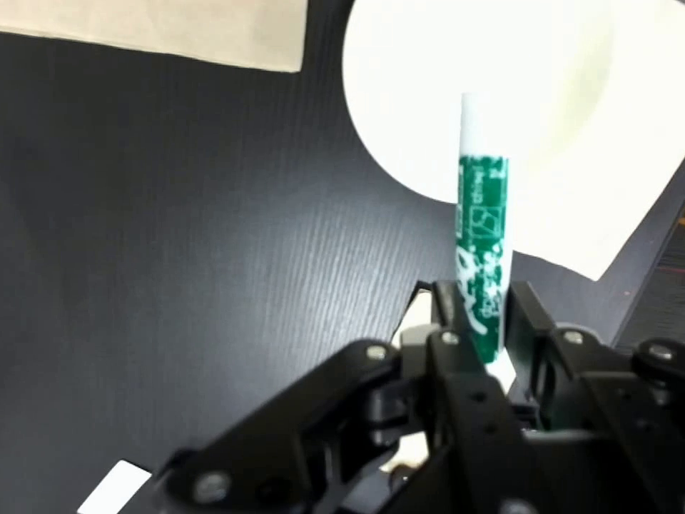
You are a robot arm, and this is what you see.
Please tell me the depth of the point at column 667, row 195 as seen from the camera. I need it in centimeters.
32.8 cm
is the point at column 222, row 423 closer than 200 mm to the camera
No
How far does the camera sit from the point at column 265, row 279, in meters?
0.345 m
